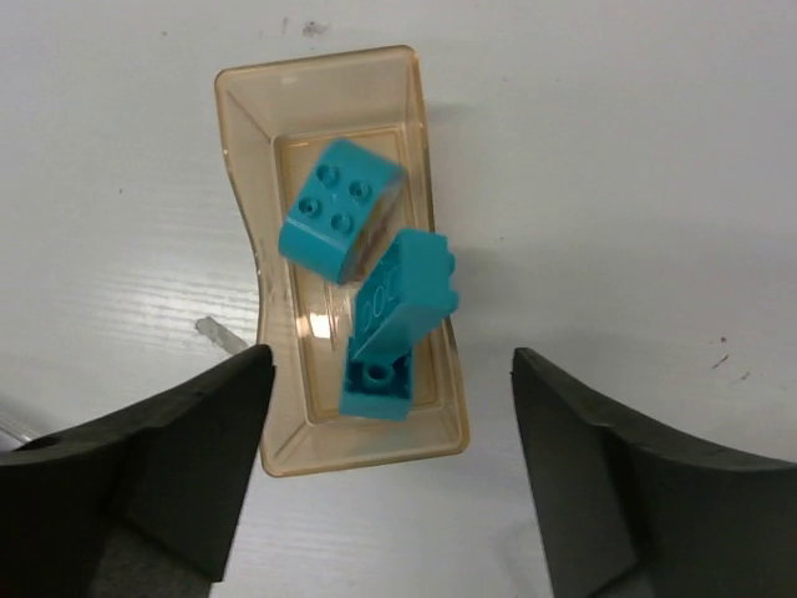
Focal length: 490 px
So if I just push forward from here, do I pass within 2 inches of the small teal brick seen at 321,231? Write 1 for yes and 0 for no.
Answer: 1
Could you estimate how far the small teal brick seen at 321,231 is from the camera, in inches?
Answer: 7.7 inches
